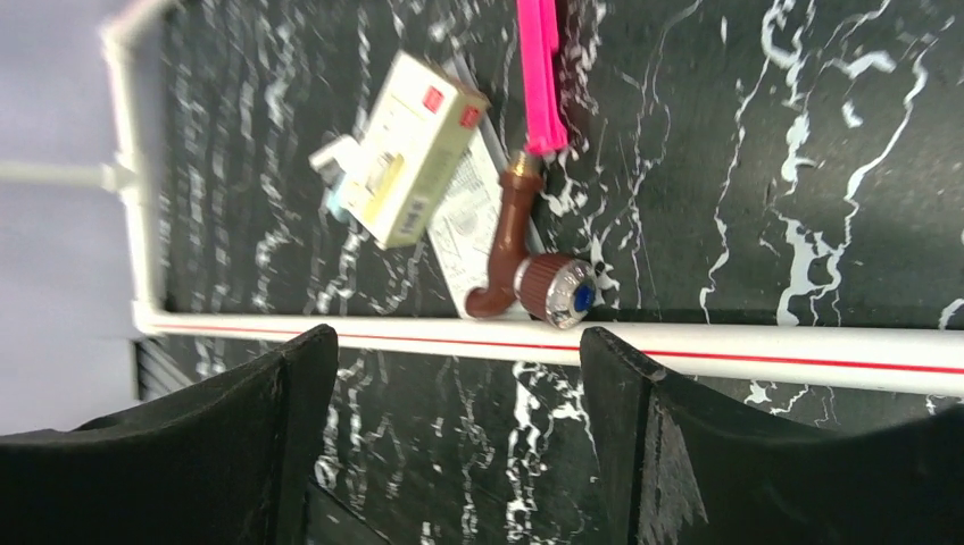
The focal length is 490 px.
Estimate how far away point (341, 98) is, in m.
0.402
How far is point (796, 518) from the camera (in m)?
0.054
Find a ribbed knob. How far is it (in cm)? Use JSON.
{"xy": [554, 286], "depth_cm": 25.4}
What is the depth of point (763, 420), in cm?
7.5
